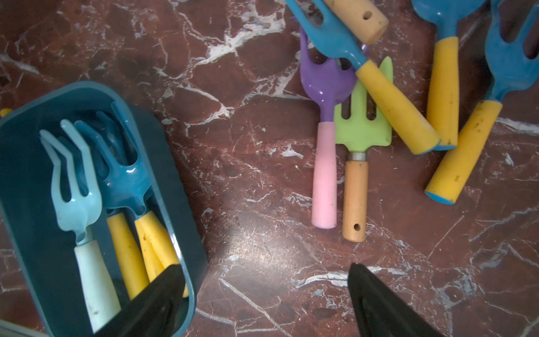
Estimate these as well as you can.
Right now, the pink handle is 124 mm from the gripper tips.
